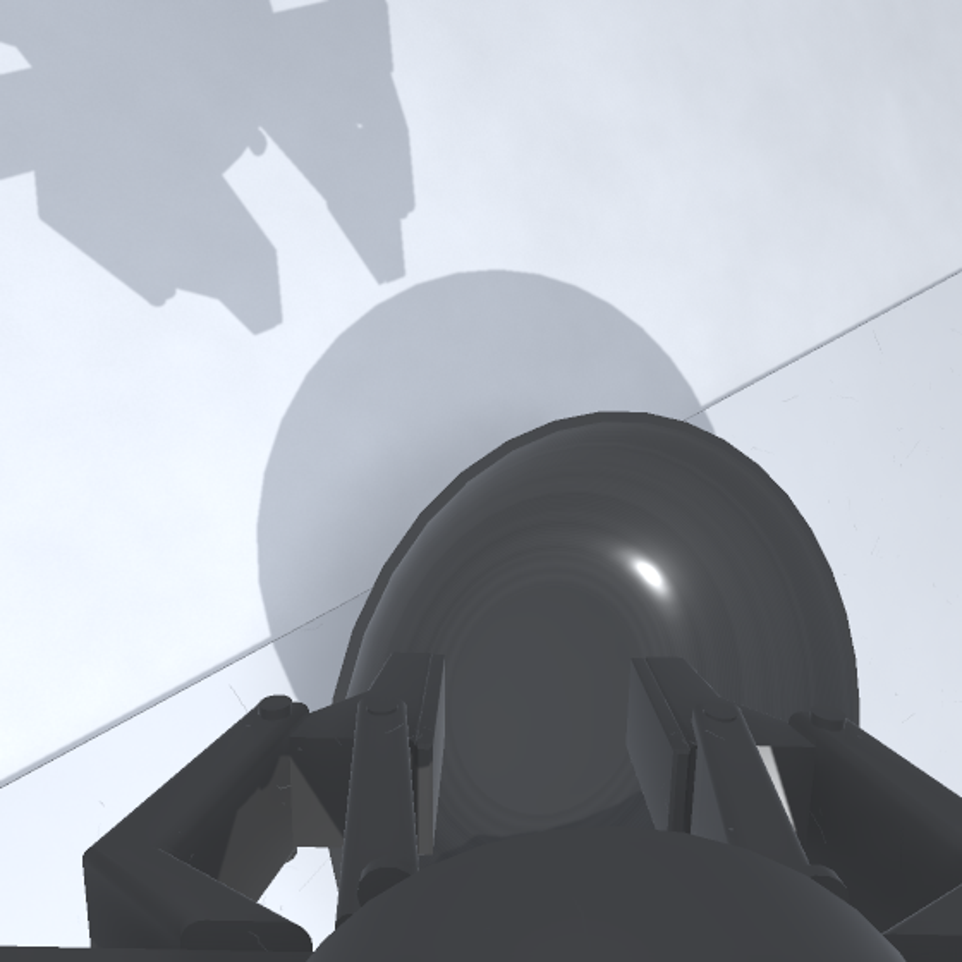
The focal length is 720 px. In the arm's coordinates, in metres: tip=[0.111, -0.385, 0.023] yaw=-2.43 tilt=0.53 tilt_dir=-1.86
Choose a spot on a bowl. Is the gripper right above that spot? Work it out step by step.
Bowl: pixel (586, 596)
Spot straight below the gripper: (388, 642)
Error right in the picture: about 0.078 m
Error up in the picture: about 0.011 m
Picture right, in the arm's axes = (cos(yaw), sin(yaw)) = (cos(-2.43), sin(-2.43)) = (-0.757, -0.653)
Picture up, in the arm's axes = (-sin(yaw), cos(yaw)) = (0.653, -0.757)
Move = error right * picture right + error up * picture up = 0.078 * (-0.757, -0.653) + 0.011 * (0.653, -0.757) = (-0.052, -0.059) m
Goal = tip + move = (0.111, -0.385) + (-0.052, -0.059) = (0.059, -0.444) m
Length of the move = sqrt((-0.052)^2 + (-0.059)^2) = 0.079 m
Lined up (within 0.02 m)? 0.079 >= 0.02, so no
